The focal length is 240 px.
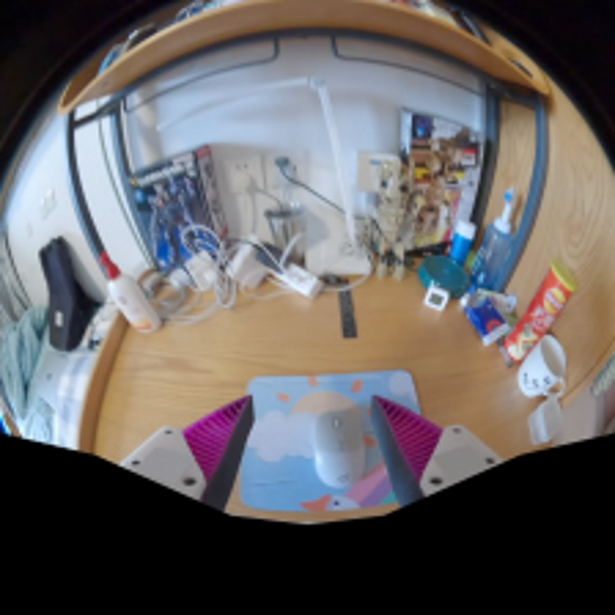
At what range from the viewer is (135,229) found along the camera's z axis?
546 mm

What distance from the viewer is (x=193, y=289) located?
1.865ft

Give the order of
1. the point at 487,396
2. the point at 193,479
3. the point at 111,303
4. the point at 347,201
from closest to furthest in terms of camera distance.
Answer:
the point at 193,479, the point at 487,396, the point at 347,201, the point at 111,303

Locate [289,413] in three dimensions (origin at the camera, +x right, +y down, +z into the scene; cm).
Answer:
(-2.9, 16.5, 34.8)

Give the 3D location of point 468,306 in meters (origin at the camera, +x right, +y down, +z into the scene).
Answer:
(0.364, -0.001, 0.459)

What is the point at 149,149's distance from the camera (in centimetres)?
41.2

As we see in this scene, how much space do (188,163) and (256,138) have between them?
165 millimetres

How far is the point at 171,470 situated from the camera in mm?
63

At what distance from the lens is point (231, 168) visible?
1.605 feet

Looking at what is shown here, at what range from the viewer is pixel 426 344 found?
1.384 ft

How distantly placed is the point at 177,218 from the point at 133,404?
1.429 feet

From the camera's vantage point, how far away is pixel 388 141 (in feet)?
1.45

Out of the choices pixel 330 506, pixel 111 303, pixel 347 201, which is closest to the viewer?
pixel 330 506

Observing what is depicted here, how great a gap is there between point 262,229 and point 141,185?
0.35m

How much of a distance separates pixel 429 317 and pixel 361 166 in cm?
35.9

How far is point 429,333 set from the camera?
439mm

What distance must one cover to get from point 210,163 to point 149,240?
26.5cm

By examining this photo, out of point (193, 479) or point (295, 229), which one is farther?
point (295, 229)

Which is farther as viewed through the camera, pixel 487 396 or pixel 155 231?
pixel 155 231

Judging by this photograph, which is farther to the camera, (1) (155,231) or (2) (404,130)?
(1) (155,231)

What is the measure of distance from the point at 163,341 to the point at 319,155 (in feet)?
1.81

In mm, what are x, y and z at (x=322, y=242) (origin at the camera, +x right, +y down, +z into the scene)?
(38, -168, 616)

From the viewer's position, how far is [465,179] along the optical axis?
0.42m
